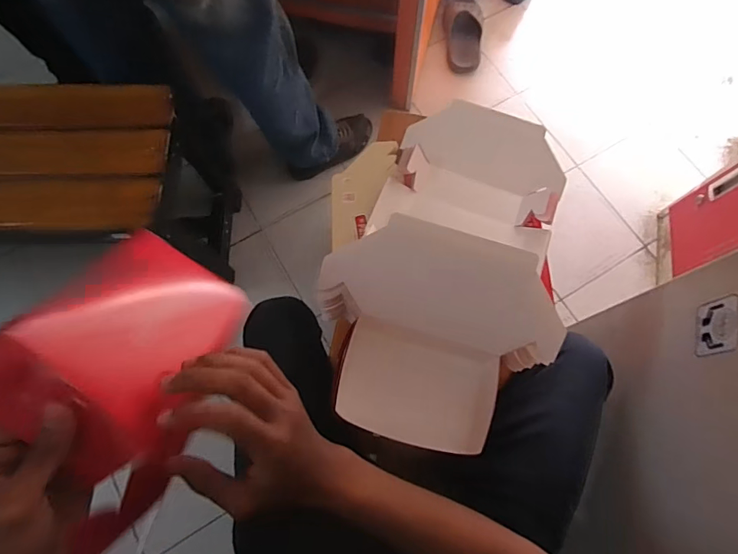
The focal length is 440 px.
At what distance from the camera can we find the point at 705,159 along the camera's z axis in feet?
3.990

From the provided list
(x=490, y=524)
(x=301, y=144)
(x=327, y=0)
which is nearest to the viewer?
(x=490, y=524)

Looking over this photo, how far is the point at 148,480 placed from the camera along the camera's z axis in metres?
0.291

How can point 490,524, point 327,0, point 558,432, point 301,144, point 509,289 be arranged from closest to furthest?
point 490,524
point 509,289
point 558,432
point 301,144
point 327,0

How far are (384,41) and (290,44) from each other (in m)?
0.420

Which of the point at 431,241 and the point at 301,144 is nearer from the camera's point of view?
the point at 431,241

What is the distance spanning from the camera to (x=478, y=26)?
1329mm

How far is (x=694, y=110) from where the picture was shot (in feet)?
4.202

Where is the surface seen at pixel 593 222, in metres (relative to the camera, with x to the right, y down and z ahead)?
(0.588, -0.143, 1.168)

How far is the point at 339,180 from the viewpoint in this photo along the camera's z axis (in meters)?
0.749

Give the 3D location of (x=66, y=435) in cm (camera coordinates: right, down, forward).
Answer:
(-18.3, 9.6, 26.9)

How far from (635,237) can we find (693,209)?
0.165 m

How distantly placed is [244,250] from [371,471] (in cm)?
87.2

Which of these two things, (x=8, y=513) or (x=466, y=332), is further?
(x=466, y=332)

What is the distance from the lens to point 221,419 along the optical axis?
273 millimetres

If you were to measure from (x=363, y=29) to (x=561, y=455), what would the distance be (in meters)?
1.120

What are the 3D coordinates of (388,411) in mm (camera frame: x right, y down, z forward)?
(22, 151, 497)

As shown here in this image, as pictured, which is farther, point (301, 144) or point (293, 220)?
point (293, 220)

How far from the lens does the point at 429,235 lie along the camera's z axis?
1.645ft

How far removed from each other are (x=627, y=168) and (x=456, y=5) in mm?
681

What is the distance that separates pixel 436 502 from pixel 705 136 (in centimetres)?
136.6

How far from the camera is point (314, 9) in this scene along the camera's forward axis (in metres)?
1.132

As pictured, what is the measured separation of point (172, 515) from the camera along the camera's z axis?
0.974 meters
